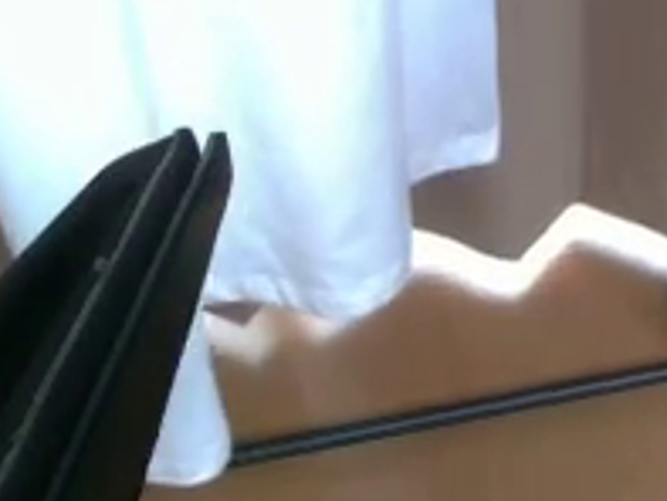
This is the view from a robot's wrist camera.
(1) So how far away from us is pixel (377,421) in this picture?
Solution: The depth is 103.0 cm.
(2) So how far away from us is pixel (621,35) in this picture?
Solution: The depth is 100.6 cm.
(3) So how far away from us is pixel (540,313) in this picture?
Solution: The depth is 112.7 cm.
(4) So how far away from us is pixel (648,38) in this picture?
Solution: The depth is 98.8 cm.
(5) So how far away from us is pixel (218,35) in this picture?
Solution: The depth is 57.7 cm.
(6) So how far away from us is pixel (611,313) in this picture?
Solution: The depth is 111.3 cm.
